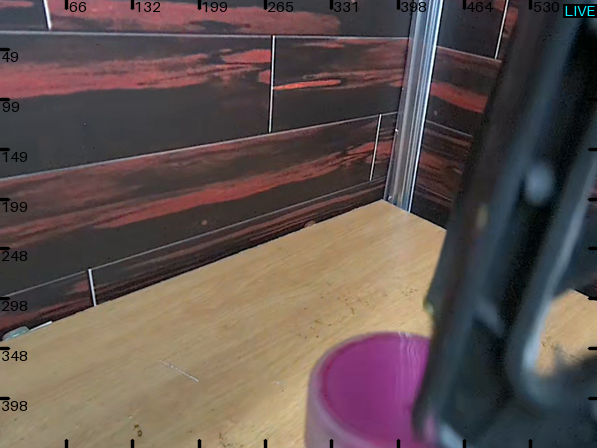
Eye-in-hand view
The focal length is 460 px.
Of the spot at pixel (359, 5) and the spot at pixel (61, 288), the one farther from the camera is the spot at pixel (359, 5).
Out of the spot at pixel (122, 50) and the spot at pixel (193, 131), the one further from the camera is the spot at pixel (193, 131).
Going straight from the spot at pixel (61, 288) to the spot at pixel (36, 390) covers 10.9 cm.
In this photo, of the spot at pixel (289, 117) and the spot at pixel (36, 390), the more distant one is the spot at pixel (289, 117).
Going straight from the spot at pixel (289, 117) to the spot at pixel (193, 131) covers 13.5 cm.
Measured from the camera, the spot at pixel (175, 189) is 55.2 cm away.
